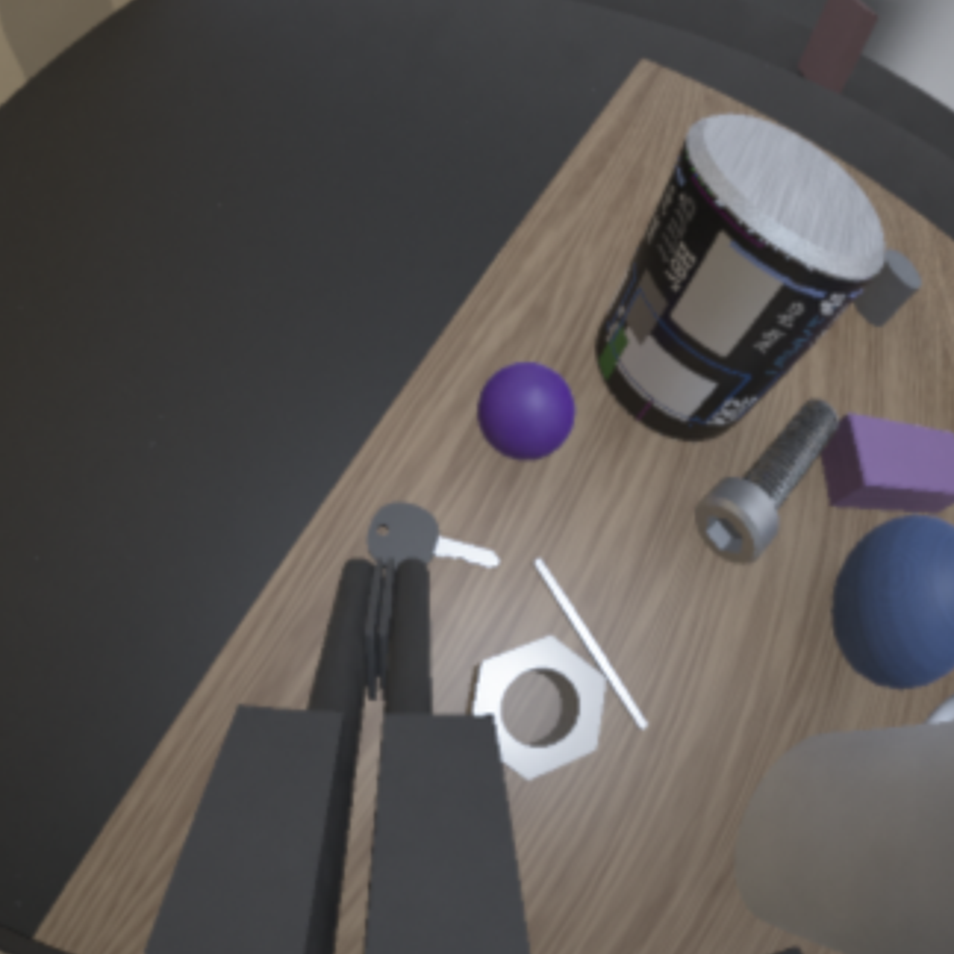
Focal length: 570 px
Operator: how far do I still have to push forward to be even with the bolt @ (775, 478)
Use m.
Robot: Around 0.03 m to go.
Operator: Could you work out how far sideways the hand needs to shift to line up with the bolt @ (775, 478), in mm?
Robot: Approximately 143 mm right.
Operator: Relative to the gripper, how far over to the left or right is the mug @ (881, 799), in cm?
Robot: 14 cm right to line up with the mug @ (881, 799).
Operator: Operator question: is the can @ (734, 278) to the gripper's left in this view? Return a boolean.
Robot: False
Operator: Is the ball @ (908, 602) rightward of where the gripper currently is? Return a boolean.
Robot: True
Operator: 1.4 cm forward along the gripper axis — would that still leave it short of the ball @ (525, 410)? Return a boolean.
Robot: True
